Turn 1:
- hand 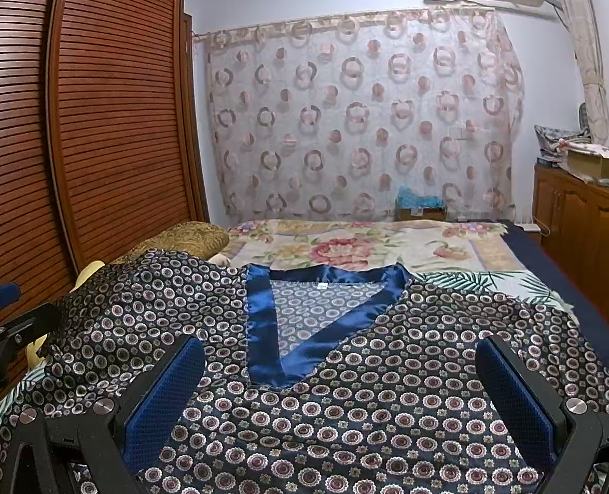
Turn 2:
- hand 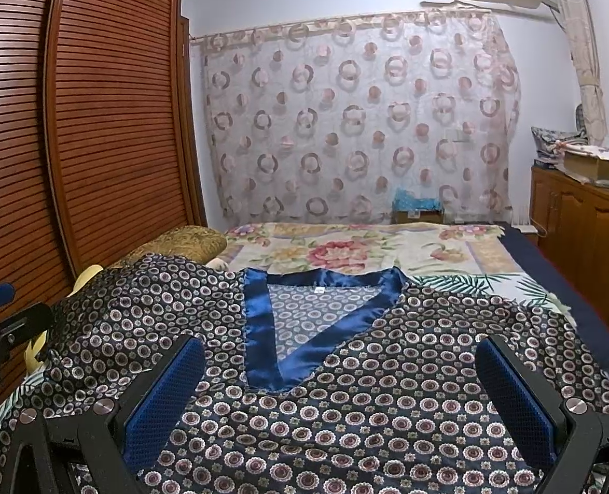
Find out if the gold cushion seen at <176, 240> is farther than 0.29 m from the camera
yes
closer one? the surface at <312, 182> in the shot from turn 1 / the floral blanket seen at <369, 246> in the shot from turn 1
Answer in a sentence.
Between the surface at <312, 182> in the shot from turn 1 and the floral blanket seen at <369, 246> in the shot from turn 1, the one that comes first in depth is the floral blanket seen at <369, 246> in the shot from turn 1.
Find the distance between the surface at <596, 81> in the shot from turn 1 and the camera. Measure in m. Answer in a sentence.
Relative to the camera, the surface at <596, 81> in the shot from turn 1 sits at a depth of 1.12 m.
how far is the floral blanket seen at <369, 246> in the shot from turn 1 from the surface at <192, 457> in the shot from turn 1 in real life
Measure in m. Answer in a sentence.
The distance separating the surface at <192, 457> in the shot from turn 1 and the floral blanket seen at <369, 246> in the shot from turn 1 is roughly 1.17 m.
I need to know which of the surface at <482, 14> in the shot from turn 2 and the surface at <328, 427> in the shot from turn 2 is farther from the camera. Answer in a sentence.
Of the surface at <482, 14> in the shot from turn 2 and the surface at <328, 427> in the shot from turn 2, the more distant from the viewpoint is the surface at <482, 14> in the shot from turn 2.
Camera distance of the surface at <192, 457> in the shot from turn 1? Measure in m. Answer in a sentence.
The camera depth at the surface at <192, 457> in the shot from turn 1 is 0.20 m.
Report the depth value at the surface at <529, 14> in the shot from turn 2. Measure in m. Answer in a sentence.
Judging by eye, the surface at <529, 14> in the shot from turn 2 is 1.34 m from the camera.
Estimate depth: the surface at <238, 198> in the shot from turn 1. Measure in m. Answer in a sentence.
Seen from the camera, the surface at <238, 198> in the shot from turn 1 lies at a depth of 2.39 m.
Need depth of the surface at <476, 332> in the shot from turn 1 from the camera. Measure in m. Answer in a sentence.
The range from the camera to the surface at <476, 332> in the shot from turn 1 is 0.30 m.
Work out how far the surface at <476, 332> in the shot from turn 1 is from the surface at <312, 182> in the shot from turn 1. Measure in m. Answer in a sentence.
The estimated distance from the surface at <312, 182> in the shot from turn 1 to the surface at <476, 332> in the shot from turn 1 is 1.98 m.
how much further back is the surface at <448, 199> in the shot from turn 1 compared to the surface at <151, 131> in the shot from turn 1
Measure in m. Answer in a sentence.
Relative to the camera, the surface at <448, 199> in the shot from turn 1 is deeper than the surface at <151, 131> in the shot from turn 1 by 0.85 m.
